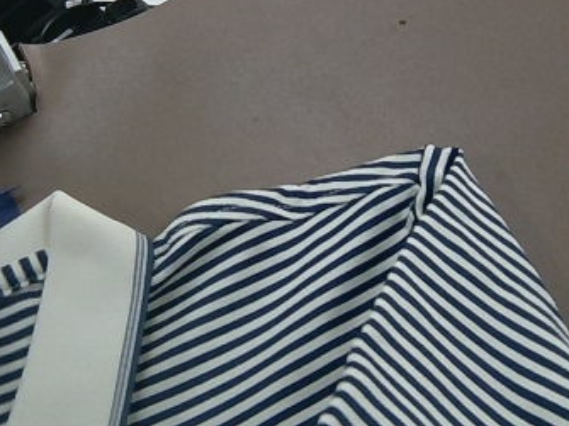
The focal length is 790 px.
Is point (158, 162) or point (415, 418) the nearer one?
point (415, 418)

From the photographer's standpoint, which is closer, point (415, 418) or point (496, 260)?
point (415, 418)

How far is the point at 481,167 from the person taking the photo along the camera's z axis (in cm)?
30.6

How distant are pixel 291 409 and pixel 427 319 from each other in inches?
2.15

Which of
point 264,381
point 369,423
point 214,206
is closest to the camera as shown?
point 369,423

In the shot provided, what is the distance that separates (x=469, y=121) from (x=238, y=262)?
0.11 m

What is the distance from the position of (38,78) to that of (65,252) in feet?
0.31

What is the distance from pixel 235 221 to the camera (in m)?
0.29

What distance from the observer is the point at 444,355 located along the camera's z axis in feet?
0.86

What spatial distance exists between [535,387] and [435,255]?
55 mm

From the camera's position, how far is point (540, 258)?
28.5cm

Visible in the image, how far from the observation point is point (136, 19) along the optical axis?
362 millimetres

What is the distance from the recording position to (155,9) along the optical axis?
0.36 m

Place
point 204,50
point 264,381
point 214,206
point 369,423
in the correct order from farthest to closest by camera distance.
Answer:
point 204,50
point 214,206
point 264,381
point 369,423

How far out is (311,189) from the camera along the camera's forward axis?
1.006 ft

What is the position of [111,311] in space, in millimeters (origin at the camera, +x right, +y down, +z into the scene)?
(-61, 34, 281)

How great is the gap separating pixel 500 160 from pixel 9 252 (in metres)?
0.19

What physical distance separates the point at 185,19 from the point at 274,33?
43 mm

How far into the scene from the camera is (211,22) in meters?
0.36

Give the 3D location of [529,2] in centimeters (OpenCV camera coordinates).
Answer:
(10.9, -9.3, 34.1)

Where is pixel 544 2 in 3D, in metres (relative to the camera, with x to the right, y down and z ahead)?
(0.115, -0.093, 0.340)

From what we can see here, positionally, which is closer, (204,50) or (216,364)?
(216,364)

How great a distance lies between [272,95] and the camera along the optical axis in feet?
1.09
